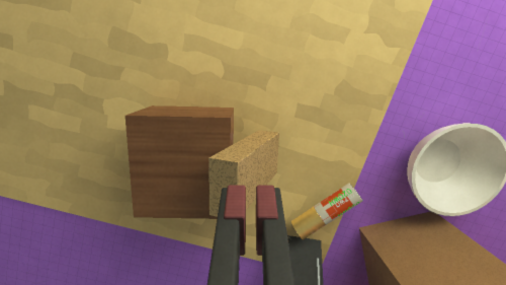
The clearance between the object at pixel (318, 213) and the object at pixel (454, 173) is 4.4 cm.
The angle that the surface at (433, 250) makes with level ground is 90 degrees.
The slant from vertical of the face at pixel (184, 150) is 90 degrees.
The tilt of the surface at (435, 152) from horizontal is 0 degrees.
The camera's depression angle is 75 degrees.
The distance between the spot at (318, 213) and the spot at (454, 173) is 14.5 cm.
